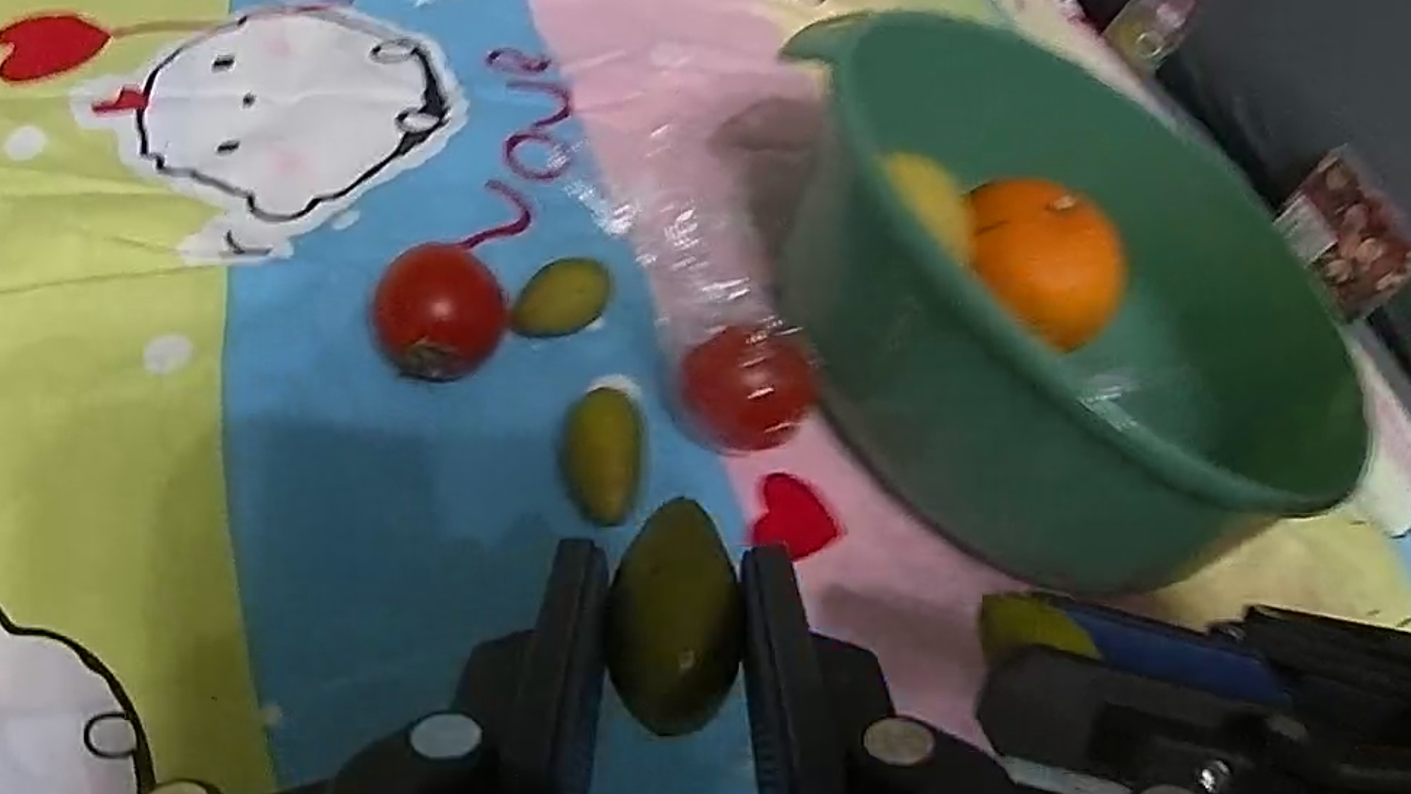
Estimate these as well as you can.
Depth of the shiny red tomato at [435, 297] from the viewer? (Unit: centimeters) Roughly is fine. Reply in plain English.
The shiny red tomato at [435, 297] appears at a camera distance of 19 cm.

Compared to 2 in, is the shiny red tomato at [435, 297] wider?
No

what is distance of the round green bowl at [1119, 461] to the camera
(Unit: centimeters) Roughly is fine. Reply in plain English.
From the viewpoint of this photo, the round green bowl at [1119, 461] is 17 cm away.

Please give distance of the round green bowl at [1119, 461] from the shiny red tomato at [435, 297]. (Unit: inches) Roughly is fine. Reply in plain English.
The straight-line distance between the round green bowl at [1119, 461] and the shiny red tomato at [435, 297] is 6 in.

